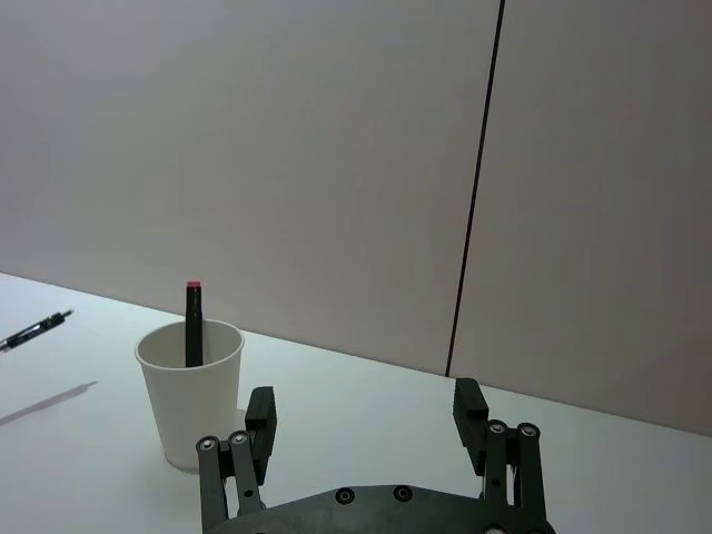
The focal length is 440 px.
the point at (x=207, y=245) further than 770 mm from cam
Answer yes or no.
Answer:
No
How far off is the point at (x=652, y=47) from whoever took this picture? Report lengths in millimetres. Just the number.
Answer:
373
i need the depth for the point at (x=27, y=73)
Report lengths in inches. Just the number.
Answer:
24.2
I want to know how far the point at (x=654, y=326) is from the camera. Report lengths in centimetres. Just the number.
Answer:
44.4
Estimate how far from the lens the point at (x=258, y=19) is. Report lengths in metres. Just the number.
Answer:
0.488
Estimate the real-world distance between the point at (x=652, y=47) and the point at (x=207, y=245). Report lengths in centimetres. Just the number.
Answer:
54.2
